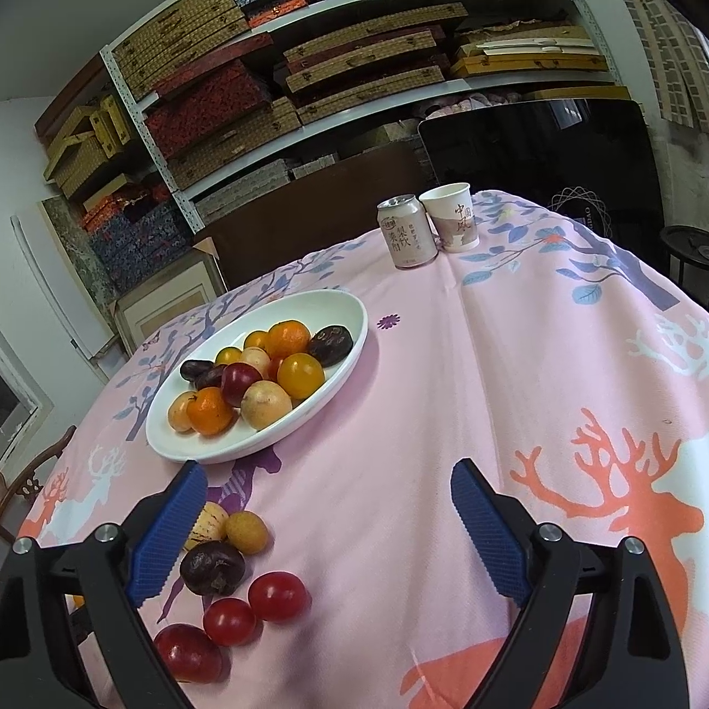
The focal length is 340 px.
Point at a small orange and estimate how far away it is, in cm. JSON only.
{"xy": [208, 412], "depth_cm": 28.1}
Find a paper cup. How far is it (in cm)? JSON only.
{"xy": [448, 203], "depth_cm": 36.7}
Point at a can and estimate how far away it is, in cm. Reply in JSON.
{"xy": [402, 220], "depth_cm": 38.7}
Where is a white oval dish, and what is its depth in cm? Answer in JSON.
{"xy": [317, 308], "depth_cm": 38.7}
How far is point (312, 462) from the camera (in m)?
0.238
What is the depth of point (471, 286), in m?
0.323
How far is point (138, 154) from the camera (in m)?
1.140
